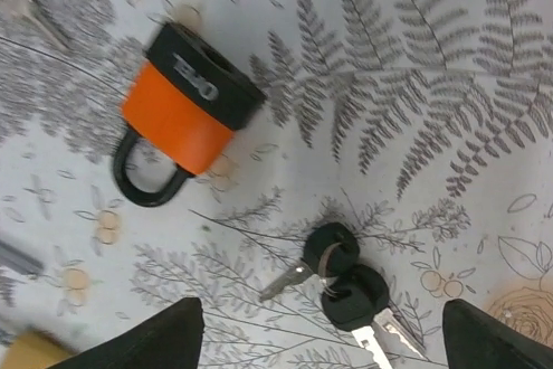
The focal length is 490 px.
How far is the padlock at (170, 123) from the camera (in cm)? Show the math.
Actual span ≈ 4.1 cm
Edges: (130, 90), (214, 159)
Apparent span = √((214 - 130)² + (159 - 90)²) = 109 px
Distance from the camera = focal length · actual span / apparent span = 490 · 4.1 / 109 = 18.4 cm
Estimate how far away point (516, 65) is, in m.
0.19
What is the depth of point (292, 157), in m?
0.21
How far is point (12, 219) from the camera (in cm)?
22.9
